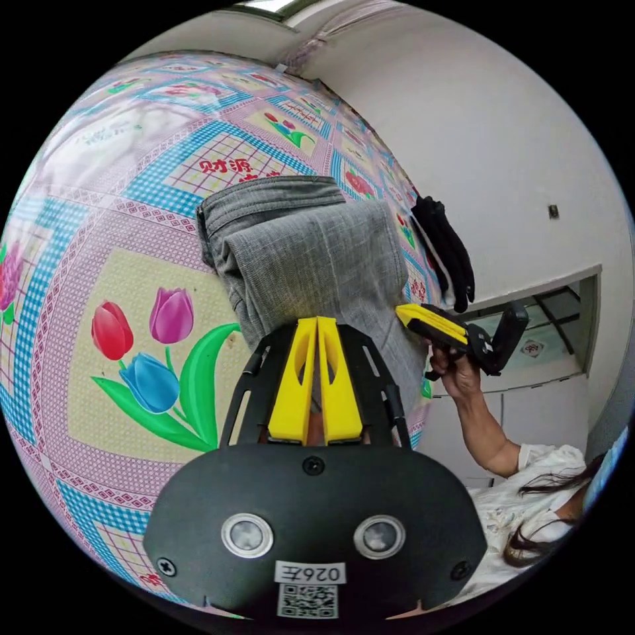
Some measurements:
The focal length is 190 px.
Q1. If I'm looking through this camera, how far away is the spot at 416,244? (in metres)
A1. Around 0.653 metres.

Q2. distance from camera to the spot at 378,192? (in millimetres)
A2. 524 millimetres from the camera.

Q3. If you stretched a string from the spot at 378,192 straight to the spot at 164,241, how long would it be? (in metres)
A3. 0.639 metres

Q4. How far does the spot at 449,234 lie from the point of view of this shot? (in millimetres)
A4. Maybe 627 millimetres.

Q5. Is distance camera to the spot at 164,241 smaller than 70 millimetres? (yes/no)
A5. No

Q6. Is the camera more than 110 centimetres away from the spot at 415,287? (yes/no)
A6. No

